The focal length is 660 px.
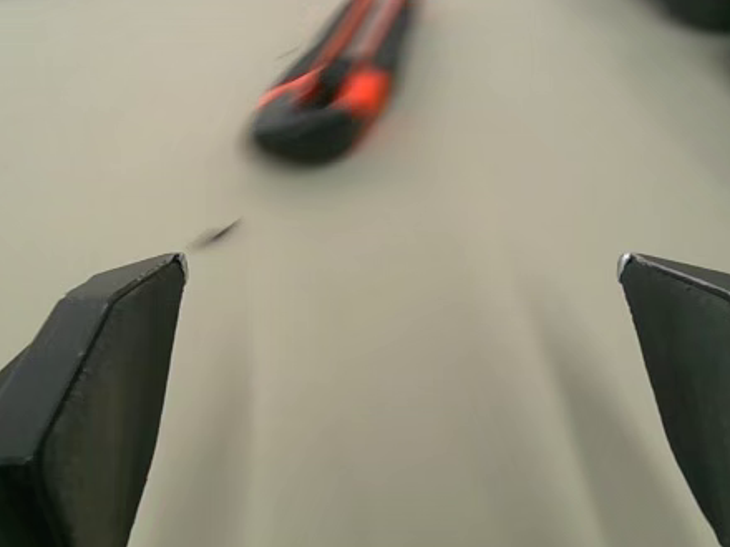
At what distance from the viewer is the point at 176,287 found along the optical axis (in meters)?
0.103

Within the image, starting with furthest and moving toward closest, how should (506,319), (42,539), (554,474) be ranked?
1. (506,319)
2. (554,474)
3. (42,539)

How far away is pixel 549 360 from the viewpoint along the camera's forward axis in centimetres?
15.2

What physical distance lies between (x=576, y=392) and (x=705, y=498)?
0.210ft

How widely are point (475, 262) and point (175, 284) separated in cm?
9.4

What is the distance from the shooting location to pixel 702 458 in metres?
0.082

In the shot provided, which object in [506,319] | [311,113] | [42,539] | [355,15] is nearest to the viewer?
[42,539]

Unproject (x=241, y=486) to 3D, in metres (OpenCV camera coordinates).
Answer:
(-0.024, 0.042, 0.131)

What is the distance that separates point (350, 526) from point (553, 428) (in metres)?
0.047

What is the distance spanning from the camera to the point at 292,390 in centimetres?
14.7

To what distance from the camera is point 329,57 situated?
0.231 metres

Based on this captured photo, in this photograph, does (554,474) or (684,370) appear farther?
(554,474)

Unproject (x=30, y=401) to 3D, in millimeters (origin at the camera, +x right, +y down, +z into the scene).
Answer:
(-32, 12, 62)

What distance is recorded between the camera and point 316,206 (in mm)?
194

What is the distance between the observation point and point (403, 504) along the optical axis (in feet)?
0.417

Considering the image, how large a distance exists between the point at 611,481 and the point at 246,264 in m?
0.102

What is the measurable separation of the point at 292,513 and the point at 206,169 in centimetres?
11.9

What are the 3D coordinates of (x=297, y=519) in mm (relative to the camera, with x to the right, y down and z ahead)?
(-13, 47, 126)

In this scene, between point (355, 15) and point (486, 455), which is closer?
point (486, 455)

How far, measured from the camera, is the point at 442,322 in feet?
0.526

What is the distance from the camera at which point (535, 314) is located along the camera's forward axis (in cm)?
16.2

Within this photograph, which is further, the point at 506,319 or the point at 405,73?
the point at 405,73

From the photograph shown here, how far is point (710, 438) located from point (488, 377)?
70 mm
